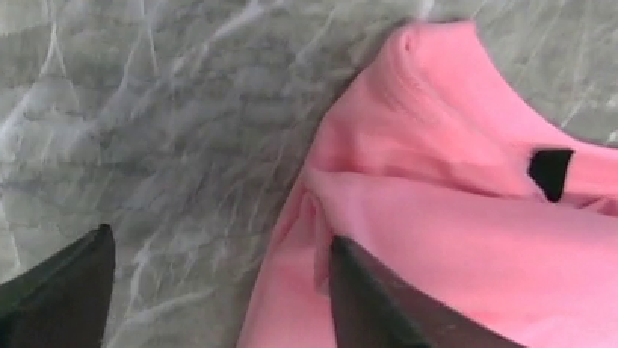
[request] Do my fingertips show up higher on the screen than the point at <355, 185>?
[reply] No.
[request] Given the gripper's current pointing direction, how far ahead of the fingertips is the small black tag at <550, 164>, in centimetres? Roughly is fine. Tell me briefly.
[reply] 5 cm in the pointing direction.
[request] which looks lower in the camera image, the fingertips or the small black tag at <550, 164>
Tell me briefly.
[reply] The fingertips are lower in the camera image.
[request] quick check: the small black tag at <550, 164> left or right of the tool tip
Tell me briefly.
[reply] Right, judging by the image.
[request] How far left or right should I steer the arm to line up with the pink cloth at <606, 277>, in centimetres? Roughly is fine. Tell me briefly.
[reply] Estimate: 12 cm right.
